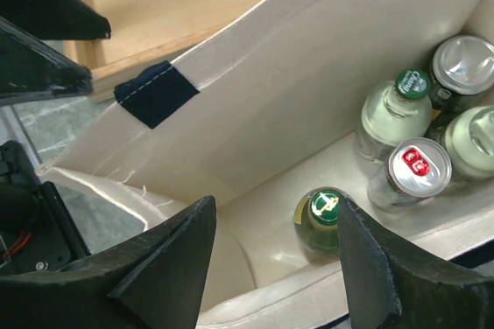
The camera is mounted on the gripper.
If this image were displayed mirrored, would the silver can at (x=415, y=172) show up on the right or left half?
Left.
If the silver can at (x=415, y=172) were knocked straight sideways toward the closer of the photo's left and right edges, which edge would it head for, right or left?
Right.
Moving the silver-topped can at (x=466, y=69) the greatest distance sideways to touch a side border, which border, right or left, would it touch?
Left.
